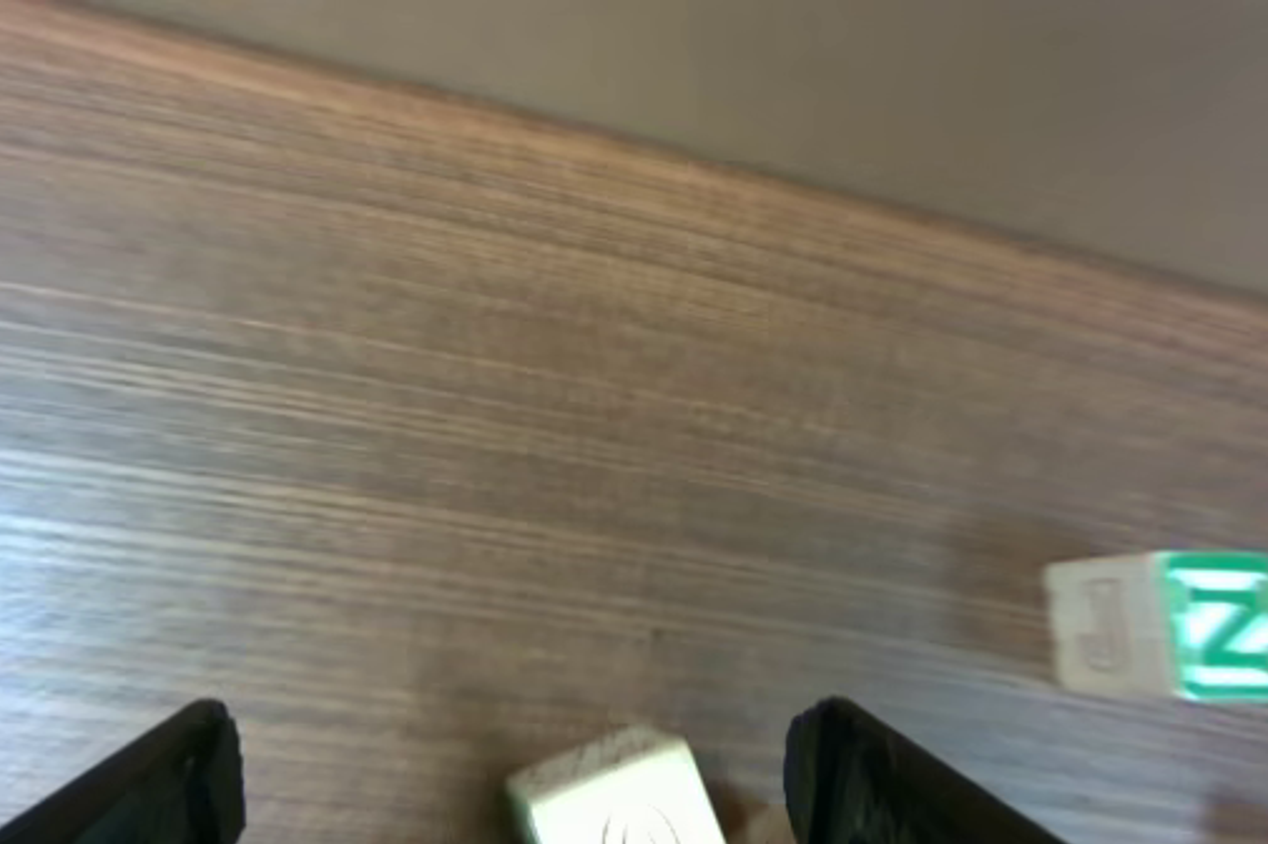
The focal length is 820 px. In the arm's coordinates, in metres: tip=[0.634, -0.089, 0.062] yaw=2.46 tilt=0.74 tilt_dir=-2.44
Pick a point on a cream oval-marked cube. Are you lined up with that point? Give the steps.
Cream oval-marked cube: at (621, 825)
Going straight down, the gripper lands at: (467, 717)
Error right in the picture ≈ 0.021 m
Error up in the picture ≈ -0.015 m
Picture right, in the arm's axes = (cos(yaw), sin(yaw)) = (cos(2.46), sin(2.46)) = (-0.777, 0.630)
Picture up, in the arm's axes = (-sin(yaw), cos(yaw)) = (-0.630, -0.777)
Move = error right × picture right + error up × picture up = 0.021 × (-0.777, 0.630) + (-0.015) × (-0.630, -0.777) = (-0.007, 0.025) m
New position = tip + move = (0.634, -0.089) + (-0.007, 0.025) = (0.627, -0.064) m
Length of the move = √((-0.007)² + 0.025²) = 0.026 m
Lined up (within 0.02 m)? 0.026 ≥ 0.02, so no
